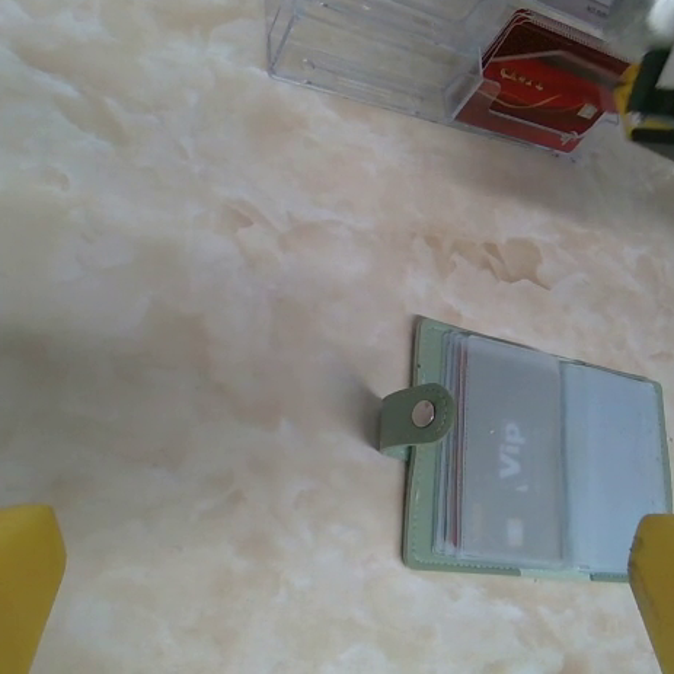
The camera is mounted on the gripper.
Lining my fingers up with the card holder @ 610,456 takes a sideways move of 0.128 m to the right.
Along where the gripper points, the separation between its tips and the card holder @ 610,456 is 0.153 m.
